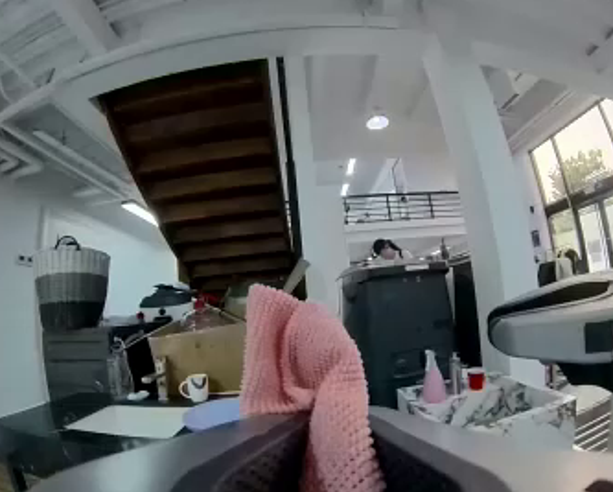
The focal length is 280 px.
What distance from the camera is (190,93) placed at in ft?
6.00

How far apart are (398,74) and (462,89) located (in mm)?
1660

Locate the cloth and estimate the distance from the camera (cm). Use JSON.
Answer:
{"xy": [304, 397], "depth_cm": 9.4}

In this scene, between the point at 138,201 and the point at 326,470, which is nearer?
the point at 326,470

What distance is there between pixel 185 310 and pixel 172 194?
1.07 metres

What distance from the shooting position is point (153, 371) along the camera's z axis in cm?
128.2

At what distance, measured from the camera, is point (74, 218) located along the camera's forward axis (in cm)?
286.5

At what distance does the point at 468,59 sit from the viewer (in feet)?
4.34

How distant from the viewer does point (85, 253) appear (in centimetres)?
128.1

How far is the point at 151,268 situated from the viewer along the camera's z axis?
419.4 cm

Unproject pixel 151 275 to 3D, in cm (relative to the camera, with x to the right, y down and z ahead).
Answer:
(-247.3, 43.3, 415.3)

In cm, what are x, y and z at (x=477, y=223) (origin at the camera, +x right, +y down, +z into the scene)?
(83.3, -12.2, 122.0)

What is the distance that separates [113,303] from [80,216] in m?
1.18

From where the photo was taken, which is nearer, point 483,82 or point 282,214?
point 483,82

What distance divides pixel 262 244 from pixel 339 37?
2.08 metres

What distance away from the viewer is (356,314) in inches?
53.91

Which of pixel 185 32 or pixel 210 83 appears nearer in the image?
pixel 185 32

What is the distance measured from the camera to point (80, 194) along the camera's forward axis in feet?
9.54
